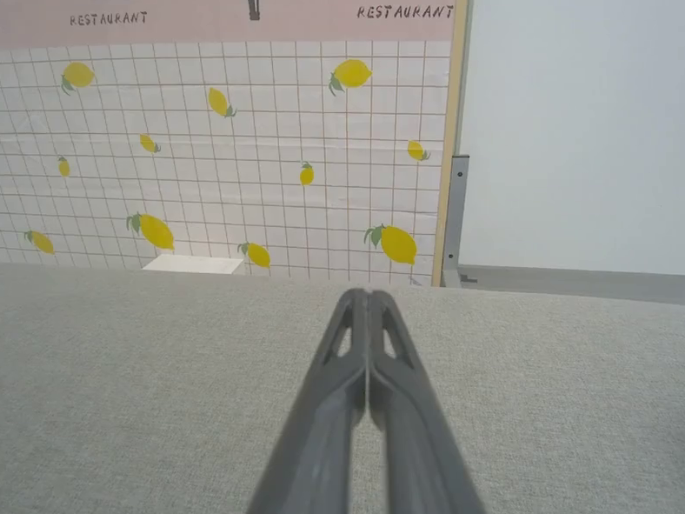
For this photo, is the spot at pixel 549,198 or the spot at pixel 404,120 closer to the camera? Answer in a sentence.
Out of the spot at pixel 549,198 and the spot at pixel 404,120, closest to the camera is the spot at pixel 404,120.
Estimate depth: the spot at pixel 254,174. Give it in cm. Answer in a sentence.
The range from the camera to the spot at pixel 254,174 is 94.6 cm.
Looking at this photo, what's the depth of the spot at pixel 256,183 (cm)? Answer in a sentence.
Measured from the camera, the spot at pixel 256,183 is 95.3 cm away.
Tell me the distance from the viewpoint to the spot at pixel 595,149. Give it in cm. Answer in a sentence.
The camera's distance to the spot at pixel 595,149 comes out to 95.4 cm.
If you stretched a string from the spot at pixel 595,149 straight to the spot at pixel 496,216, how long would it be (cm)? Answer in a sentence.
Taking depth into account, the spot at pixel 595,149 and the spot at pixel 496,216 are 25.9 cm apart.
